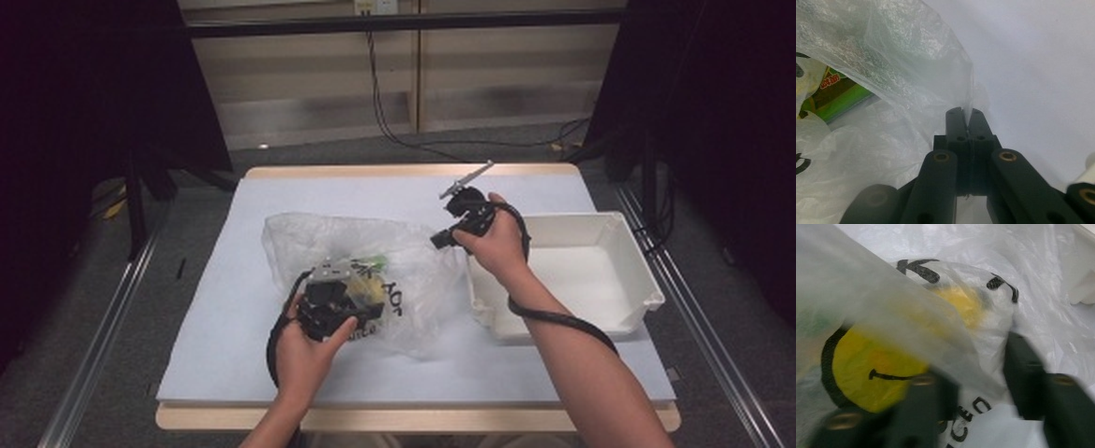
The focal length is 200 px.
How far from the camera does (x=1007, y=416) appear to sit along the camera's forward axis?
0.500 ft

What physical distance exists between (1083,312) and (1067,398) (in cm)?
21.7

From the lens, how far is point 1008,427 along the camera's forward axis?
0.488 ft

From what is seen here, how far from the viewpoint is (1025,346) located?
8.7 cm

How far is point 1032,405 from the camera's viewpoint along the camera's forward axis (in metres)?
0.070

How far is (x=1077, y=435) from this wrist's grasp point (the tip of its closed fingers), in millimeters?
70

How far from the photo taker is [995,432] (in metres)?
0.146

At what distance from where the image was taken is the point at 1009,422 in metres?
0.151

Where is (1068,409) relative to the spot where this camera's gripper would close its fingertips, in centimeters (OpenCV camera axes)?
(1.5, 1.3, -5.9)

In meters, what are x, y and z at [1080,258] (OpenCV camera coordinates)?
(0.128, -0.073, 0.181)

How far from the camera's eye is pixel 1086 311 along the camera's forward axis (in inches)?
8.99

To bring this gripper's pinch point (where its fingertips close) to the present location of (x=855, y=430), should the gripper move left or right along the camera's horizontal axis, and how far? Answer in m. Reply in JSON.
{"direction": "left", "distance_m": 0.044}

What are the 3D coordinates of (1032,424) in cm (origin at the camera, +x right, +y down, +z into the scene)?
(6.8, 6.9, 15.2)

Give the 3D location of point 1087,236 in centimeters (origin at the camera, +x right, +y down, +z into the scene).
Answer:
(12.4, -8.7, 16.5)

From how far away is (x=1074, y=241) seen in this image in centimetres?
17.6

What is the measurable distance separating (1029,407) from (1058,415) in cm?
1.5

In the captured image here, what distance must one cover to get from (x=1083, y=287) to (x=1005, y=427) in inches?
6.53

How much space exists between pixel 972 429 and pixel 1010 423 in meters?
0.031

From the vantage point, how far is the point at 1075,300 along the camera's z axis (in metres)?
0.221
